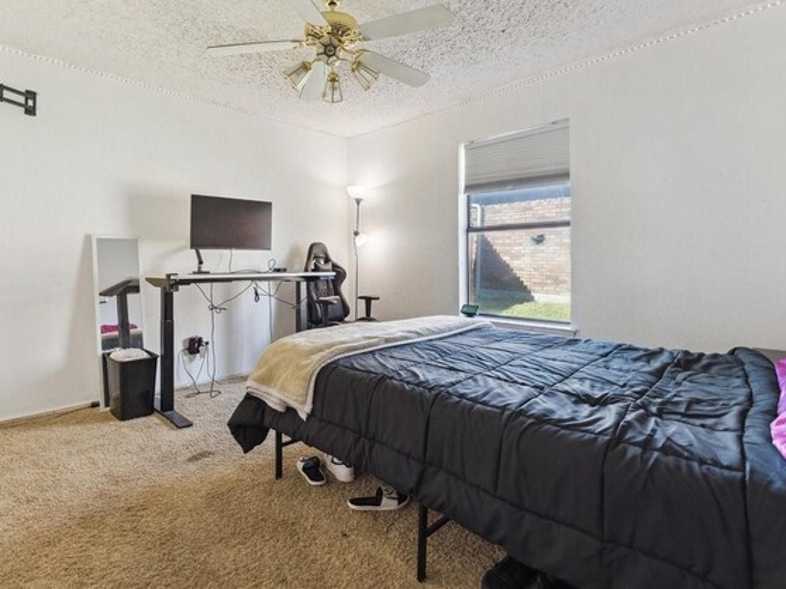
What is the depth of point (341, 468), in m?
2.107
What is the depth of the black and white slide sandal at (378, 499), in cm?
188.2
